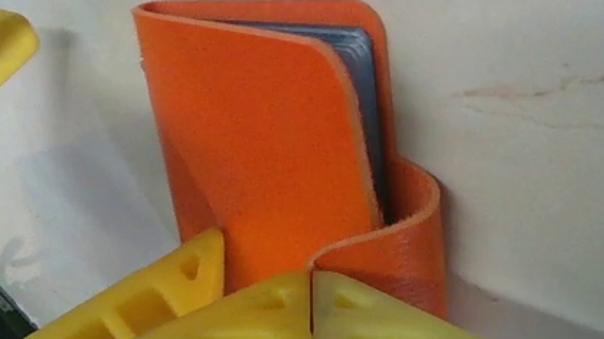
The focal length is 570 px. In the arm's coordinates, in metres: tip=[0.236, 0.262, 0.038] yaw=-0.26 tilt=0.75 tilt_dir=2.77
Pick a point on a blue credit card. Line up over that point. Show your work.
Blue credit card: at (352, 42)
Where the gripper would land: (396, 234)
Offset right in the image: about -0.012 m
Offset up in the image: about 0.037 m
Image right, in the arm's axes = (cos(yaw), sin(yaw)) = (cos(-0.26), sin(-0.26)) = (0.966, -0.257)
Image up, in the arm's axes = (-sin(yaw), cos(yaw)) = (0.257, 0.966)
Move = offset right * image right + offset up * image up = -0.012 * (0.966, -0.257) + 0.037 * (0.257, 0.966) = (-0.002, 0.039) m
Goal = tip + move = (0.236, 0.262) + (-0.002, 0.039) = (0.234, 0.301) m
Length of the move = sqrt((-0.002)^2 + 0.039^2) = 0.039 m
Lined up before the move (within 0.02 m)? 0.039 >= 0.02, so no
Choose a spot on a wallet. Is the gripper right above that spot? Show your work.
Wallet: at (255, 104)
Where the gripper would land: (396, 234)
Offset right in the image: about -0.028 m
Offset up in the image: about 0.023 m
Image right, in the arm's axes = (cos(yaw), sin(yaw)) = (cos(-0.26), sin(-0.26)) = (0.966, -0.257)
Image up, in the arm's axes = (-sin(yaw), cos(yaw)) = (0.257, 0.966)
Move = offset right * image right + offset up * image up = -0.028 * (0.966, -0.257) + 0.023 * (0.257, 0.966) = (-0.021, 0.029) m
Goal = tip + move = (0.236, 0.262) + (-0.021, 0.029) = (0.215, 0.291) m
Length of the move = sqrt((-0.021)^2 + 0.029^2) = 0.036 m
Lined up (within 0.02 m)? 0.036 >= 0.02, so no
